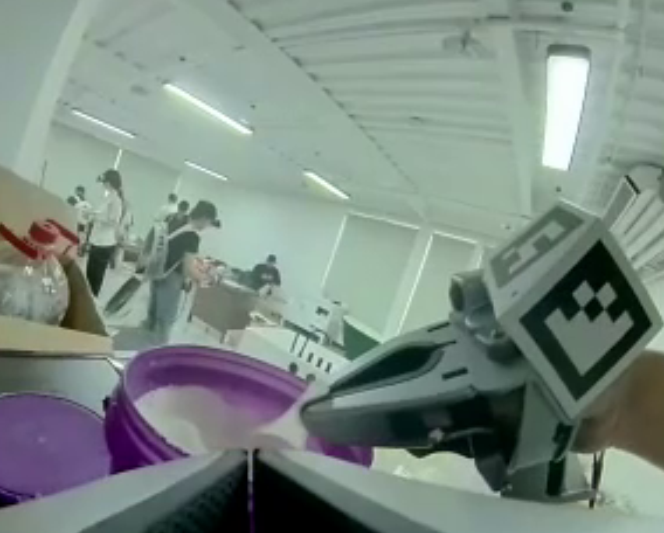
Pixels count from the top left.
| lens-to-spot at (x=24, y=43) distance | 3 feet |
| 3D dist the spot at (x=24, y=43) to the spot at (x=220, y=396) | 5 feet |
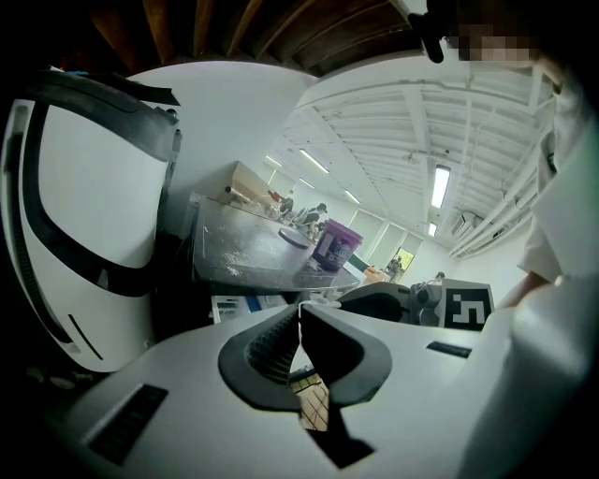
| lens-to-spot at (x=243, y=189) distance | 4 feet |
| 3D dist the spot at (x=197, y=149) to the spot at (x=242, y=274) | 5 feet |
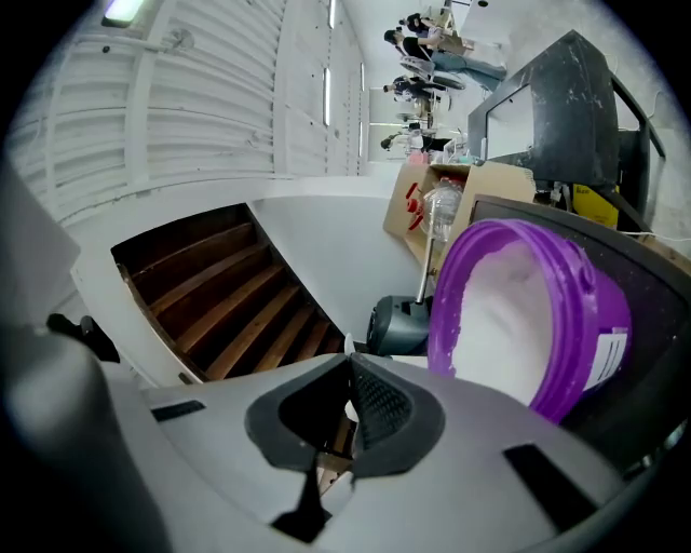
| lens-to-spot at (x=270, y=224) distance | 5 feet |
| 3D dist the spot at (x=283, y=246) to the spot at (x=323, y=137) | 10 feet |
